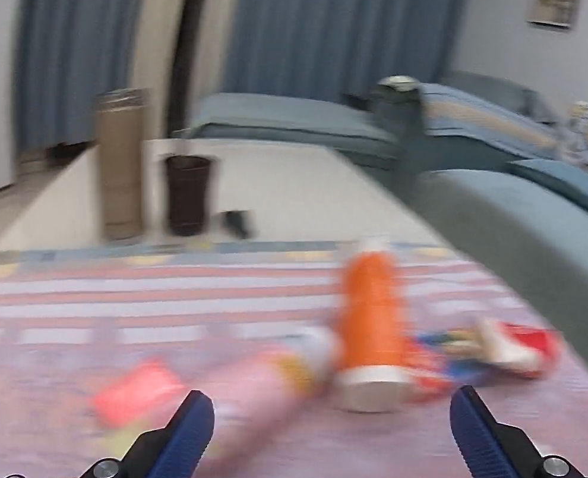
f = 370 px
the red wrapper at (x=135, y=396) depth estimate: 0.202 m
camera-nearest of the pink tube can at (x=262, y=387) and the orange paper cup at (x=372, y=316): the pink tube can
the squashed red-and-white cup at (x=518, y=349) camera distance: 0.254 m
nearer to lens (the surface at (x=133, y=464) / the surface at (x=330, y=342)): the surface at (x=133, y=464)
